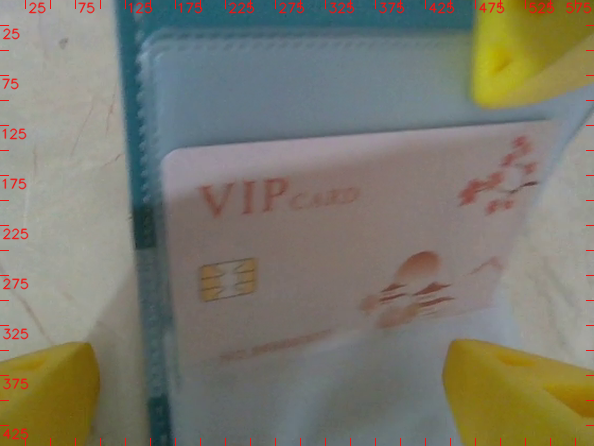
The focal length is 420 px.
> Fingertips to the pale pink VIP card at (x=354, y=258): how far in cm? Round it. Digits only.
3
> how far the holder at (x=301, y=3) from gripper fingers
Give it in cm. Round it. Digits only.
7
